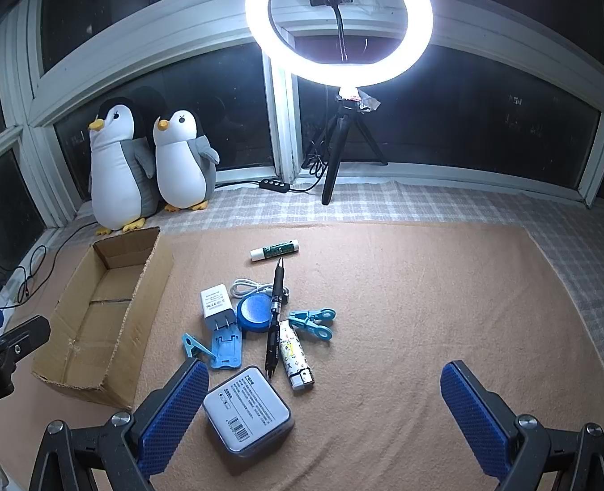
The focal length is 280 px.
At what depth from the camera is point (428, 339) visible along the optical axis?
0.274 m

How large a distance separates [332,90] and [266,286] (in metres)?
0.392

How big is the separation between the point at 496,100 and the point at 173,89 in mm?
711

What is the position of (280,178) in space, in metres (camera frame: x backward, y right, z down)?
(-0.591, -0.047, -0.147)

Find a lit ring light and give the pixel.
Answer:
(338, 24)

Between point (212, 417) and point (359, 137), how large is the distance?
1.861 feet

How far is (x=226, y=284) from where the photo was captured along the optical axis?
369mm

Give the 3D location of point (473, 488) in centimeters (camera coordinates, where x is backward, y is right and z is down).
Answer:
(-13.8, 15.3, 21.5)

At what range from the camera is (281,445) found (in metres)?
0.204

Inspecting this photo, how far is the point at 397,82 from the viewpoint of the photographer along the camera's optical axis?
0.472m

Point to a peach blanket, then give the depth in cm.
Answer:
[411,328], 28.8 cm

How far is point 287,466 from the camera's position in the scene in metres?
0.188

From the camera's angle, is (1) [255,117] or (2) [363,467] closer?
(2) [363,467]

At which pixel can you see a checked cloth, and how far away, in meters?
(411, 203), 0.494 meters

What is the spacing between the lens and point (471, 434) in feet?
0.210

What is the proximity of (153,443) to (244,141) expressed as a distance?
60.6 cm

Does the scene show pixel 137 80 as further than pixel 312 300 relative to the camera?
Yes

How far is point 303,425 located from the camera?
0.218m

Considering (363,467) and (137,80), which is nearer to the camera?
(363,467)

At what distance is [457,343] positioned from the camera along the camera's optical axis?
0.264 metres
